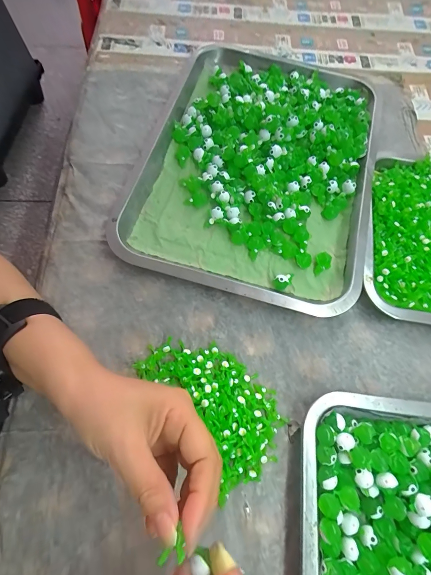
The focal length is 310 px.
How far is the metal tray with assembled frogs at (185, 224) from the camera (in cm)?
36.2
